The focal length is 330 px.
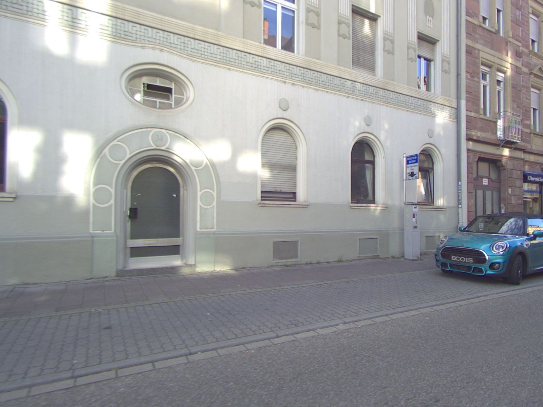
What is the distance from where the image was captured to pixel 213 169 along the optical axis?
7.92 meters

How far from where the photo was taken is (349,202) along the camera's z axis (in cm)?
966

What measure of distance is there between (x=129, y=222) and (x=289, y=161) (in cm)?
425

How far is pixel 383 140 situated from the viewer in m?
10.4

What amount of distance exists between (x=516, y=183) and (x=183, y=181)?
1389 centimetres

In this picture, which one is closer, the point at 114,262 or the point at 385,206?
the point at 114,262

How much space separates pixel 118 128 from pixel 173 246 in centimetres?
268

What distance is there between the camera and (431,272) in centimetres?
747

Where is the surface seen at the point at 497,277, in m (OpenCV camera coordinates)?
(4.79, 1.52, 6.75)

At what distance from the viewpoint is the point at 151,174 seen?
7.64 m

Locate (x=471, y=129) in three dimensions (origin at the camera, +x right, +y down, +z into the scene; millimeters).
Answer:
(7615, -2720, 12277)

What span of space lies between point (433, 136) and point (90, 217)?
10796 millimetres

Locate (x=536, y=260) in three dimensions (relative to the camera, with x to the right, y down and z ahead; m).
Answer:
(5.95, 1.23, 7.10)

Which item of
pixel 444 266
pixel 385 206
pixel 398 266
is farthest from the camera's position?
pixel 385 206

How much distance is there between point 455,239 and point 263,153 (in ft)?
16.5

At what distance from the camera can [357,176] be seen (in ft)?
42.1

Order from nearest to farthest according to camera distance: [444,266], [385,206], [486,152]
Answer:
[444,266] → [385,206] → [486,152]

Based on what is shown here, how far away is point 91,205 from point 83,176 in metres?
0.55

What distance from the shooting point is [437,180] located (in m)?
11.7

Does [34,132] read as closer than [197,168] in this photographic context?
Yes

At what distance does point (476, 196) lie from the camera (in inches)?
505

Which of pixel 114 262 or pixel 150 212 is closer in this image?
pixel 114 262

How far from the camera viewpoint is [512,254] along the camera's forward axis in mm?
6597
